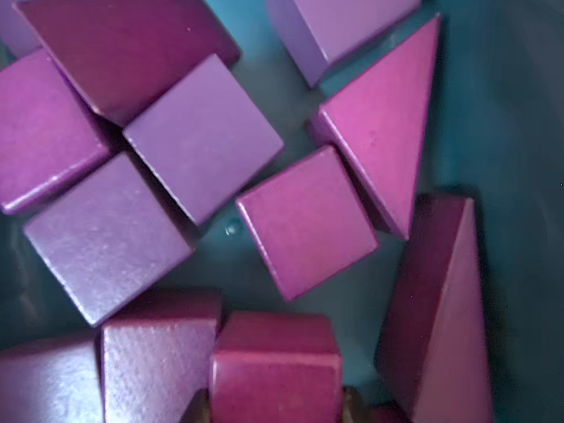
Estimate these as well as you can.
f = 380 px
Operator: Tell me how wide the purple cube at (205, 138) is.
Robot: Close to 3.0 centimetres.
Operator: Tell me the width of the purple brick at (304, 214) in the real world.
Robot: I'd say 2.9 centimetres.
Operator: I need the actual distance from the purple brick at (304, 214) to the purple cube at (205, 138), not the on-screen one.
Robot: Best guess: 3.2 centimetres.
Operator: What's the distance to the purple cube at (205, 138) from the camera position?
Robot: That's 9.9 centimetres.
